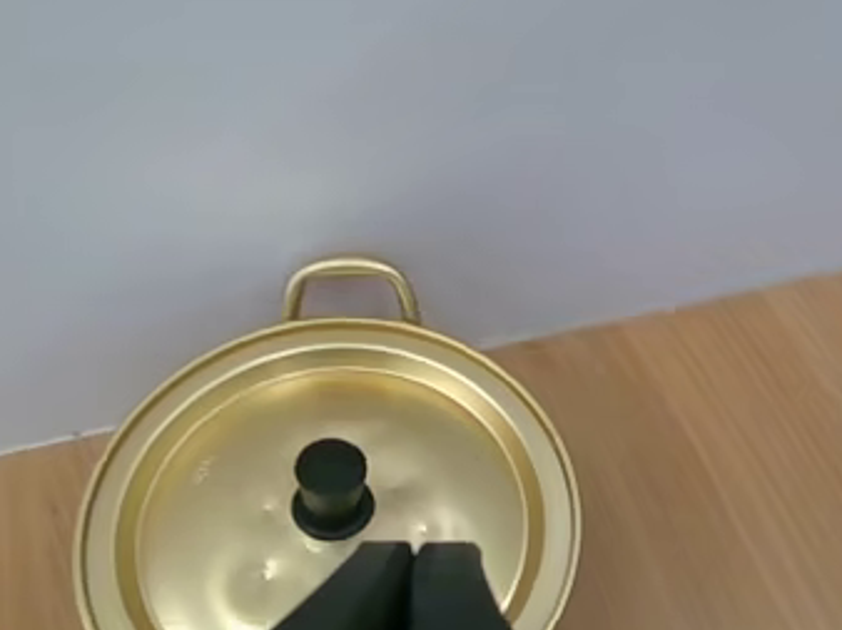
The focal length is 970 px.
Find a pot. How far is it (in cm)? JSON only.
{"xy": [330, 521], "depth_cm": 32.4}
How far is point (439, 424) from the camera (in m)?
0.365
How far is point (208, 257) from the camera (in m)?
0.375
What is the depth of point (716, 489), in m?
0.440
